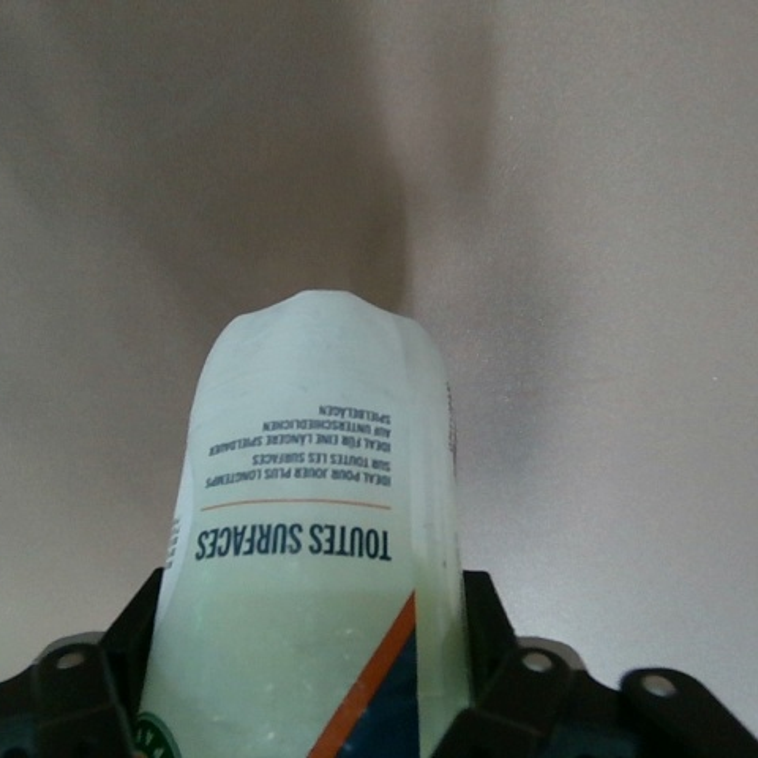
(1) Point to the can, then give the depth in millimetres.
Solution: column 308, row 536, 110 mm
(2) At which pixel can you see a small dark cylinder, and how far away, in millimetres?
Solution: Small dark cylinder not found
